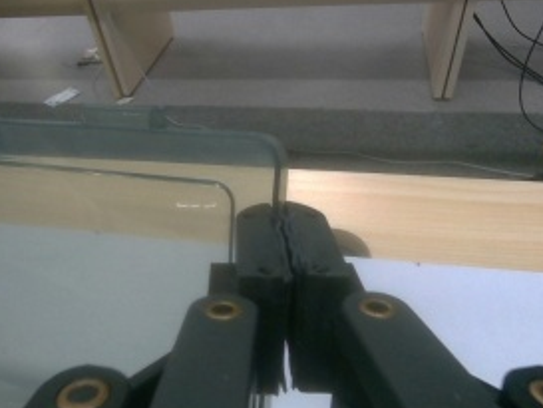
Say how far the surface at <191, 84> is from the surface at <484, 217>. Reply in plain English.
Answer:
About 1.6 m apart.
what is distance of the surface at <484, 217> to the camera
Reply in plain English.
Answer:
Maybe 0.3 m.
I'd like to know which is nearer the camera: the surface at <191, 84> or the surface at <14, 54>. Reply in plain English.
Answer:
The surface at <191, 84> is in front.
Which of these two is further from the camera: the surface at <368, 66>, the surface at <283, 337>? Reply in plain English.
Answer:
The farther one is the surface at <368, 66>.
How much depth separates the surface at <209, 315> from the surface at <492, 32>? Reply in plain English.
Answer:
1.8 m, approximately.
